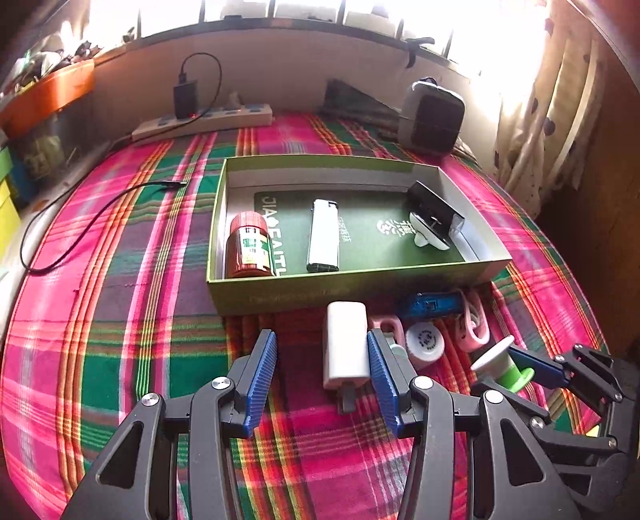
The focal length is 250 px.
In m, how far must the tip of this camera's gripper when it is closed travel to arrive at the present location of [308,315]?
0.024

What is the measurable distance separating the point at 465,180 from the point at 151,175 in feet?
1.549

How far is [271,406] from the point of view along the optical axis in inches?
4.55

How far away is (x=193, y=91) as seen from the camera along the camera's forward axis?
0.289 metres

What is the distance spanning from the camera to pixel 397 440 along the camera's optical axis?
10.9cm

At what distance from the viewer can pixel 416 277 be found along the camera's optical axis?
0.151 metres

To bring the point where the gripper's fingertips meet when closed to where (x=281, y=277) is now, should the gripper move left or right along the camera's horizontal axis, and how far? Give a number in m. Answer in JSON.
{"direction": "left", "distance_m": 0.019}

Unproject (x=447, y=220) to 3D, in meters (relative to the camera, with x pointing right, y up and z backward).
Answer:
(0.123, 0.050, -0.212)

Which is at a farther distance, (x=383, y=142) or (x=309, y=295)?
(x=383, y=142)

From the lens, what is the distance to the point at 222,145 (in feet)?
0.971

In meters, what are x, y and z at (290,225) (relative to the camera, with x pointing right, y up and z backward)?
(-0.024, 0.038, -0.200)

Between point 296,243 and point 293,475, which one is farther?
point 296,243

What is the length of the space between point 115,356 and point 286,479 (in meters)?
0.126

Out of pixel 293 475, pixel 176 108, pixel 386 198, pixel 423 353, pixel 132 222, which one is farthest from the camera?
pixel 176 108

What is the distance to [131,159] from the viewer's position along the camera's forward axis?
266 millimetres

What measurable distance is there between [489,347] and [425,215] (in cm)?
14.3

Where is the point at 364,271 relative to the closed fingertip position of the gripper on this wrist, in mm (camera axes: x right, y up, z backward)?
(25, 35, -3)

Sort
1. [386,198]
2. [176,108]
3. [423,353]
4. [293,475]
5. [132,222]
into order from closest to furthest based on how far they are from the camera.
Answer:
[293,475]
[423,353]
[132,222]
[386,198]
[176,108]

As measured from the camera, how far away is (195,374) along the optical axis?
4.66 inches

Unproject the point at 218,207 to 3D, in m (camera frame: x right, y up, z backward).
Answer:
(-0.073, 0.046, -0.164)

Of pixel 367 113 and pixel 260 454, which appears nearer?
pixel 260 454

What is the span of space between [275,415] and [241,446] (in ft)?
0.084

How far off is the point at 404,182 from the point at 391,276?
167 millimetres

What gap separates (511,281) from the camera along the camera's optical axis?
20.2 centimetres

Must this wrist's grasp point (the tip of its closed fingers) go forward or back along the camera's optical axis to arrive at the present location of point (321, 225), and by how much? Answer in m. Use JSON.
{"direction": "forward", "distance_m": 0.060}

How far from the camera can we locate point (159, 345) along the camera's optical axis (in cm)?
12.4

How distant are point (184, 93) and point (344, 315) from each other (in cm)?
42.8
